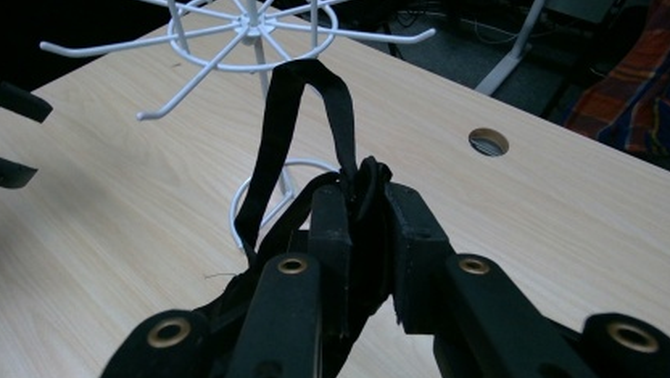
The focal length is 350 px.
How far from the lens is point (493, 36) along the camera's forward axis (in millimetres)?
1705

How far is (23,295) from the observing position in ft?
1.04

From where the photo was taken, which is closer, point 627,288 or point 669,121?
point 627,288

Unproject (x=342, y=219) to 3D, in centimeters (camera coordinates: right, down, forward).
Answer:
(0.2, 0.7, 8.3)

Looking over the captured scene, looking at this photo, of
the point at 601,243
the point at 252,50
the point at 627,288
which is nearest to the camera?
the point at 627,288

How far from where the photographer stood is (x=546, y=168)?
0.41m

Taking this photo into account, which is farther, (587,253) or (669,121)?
(669,121)

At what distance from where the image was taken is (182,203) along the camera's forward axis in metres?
0.38

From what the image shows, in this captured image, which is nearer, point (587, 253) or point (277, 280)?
point (277, 280)

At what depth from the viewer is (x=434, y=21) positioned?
70.22 inches

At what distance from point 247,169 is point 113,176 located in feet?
0.50

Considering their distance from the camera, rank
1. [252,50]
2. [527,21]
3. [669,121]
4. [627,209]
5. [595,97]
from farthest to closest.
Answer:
[527,21], [595,97], [669,121], [252,50], [627,209]

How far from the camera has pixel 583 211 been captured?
0.37 meters

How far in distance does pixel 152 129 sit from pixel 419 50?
1.46 m

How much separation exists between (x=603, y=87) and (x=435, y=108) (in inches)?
28.79

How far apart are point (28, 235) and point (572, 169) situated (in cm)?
59.6

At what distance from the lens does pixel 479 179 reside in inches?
15.69

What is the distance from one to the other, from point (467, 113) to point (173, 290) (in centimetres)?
40.4

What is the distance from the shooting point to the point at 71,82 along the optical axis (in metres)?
0.50

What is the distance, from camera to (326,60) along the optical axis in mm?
531

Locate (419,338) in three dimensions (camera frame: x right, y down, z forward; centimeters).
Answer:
(7.2, 12.7, 29.6)

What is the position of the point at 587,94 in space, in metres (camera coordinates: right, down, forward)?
(0.678, -0.256, 0.940)

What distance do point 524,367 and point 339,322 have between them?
3.9cm
